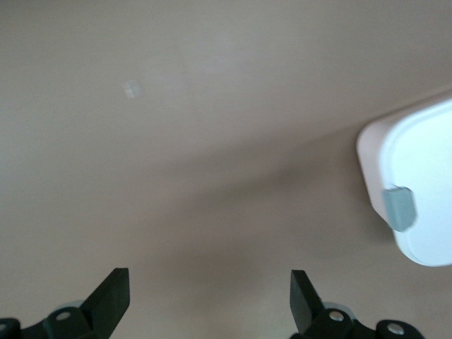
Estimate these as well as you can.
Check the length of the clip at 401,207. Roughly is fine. 0.07 metres.
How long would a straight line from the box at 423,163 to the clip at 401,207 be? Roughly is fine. 0.07 metres.
